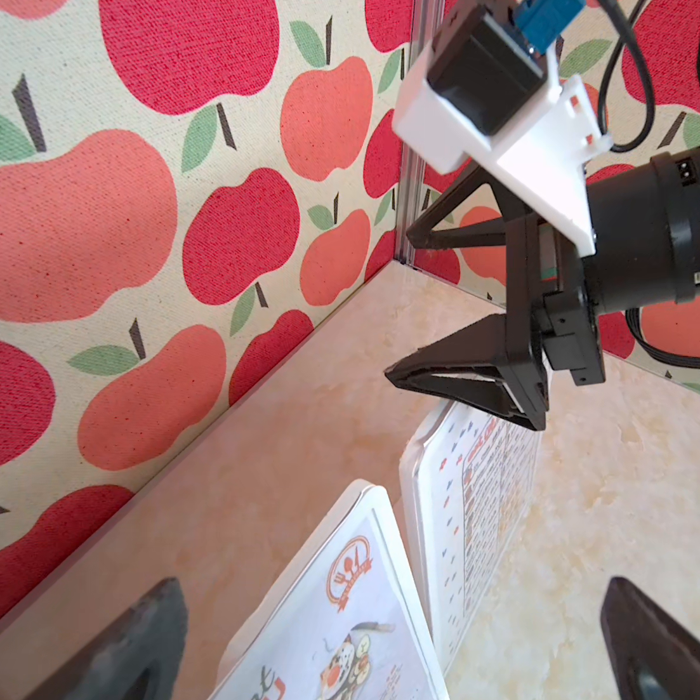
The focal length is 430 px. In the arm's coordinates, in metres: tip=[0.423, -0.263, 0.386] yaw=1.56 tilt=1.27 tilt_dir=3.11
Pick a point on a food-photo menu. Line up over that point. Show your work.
Food-photo menu: pixel (341, 648)
Going straight down, the gripper lands: below the image
Error right in the image ≈ -0.019 m
Error up in the image ≈ 0.022 m
Image right, in the arm's axes = (cos(yaw), sin(yaw)) = (cos(1.56), sin(1.56)) = (0.011, 1.000)
Image up, in the arm's axes = (-sin(yaw), cos(yaw)) = (-1.000, 0.011)
Move = error right × image right + error up × image up = -0.019 × (0.011, 1.000) + 0.022 × (-1.000, 0.011) = (-0.022, -0.019) m
Target = tip + move = (0.423, -0.263) + (-0.022, -0.019) = (0.401, -0.282) m
Length of the move = √((-0.022)² + (-0.019)²) = 0.029 m
Already lined up (within 0.02 m)? 0.029 ≥ 0.02, so no
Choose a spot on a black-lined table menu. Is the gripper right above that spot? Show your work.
Black-lined table menu: pixel (468, 511)
Going straight down, the gripper lands: below the image
Error right in the image ≈ 0.060 m
Error up in the image ≈ 0.113 m
Image right, in the arm's axes = (cos(yaw), sin(yaw)) = (cos(1.56), sin(1.56)) = (0.011, 1.000)
Image up, in the arm's axes = (-sin(yaw), cos(yaw)) = (-1.000, 0.011)
Move = error right × image right + error up × image up = 0.060 × (0.011, 1.000) + 0.113 × (-1.000, 0.011) = (-0.112, 0.061) m
Target = tip + move = (0.423, -0.263) + (-0.112, 0.061) = (0.311, -0.202) m
Length of the move = √((-0.112)² + 0.061²) = 0.128 m
Lined up (within 0.02 m)? 0.128 ≥ 0.02, so no
